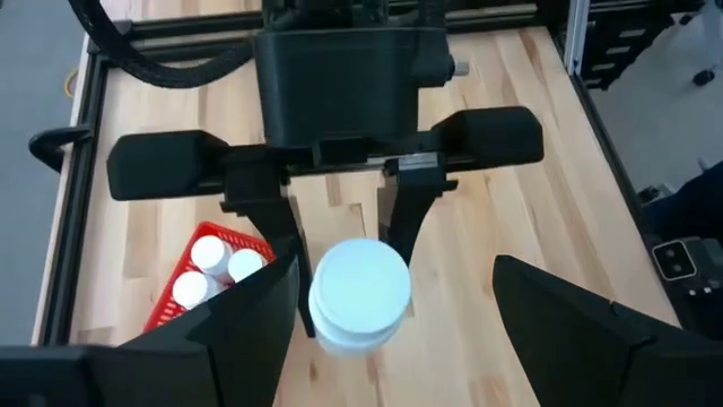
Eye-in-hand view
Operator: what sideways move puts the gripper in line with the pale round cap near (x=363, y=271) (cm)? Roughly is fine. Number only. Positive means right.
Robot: -1
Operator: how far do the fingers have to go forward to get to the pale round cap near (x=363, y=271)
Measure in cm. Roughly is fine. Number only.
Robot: 2
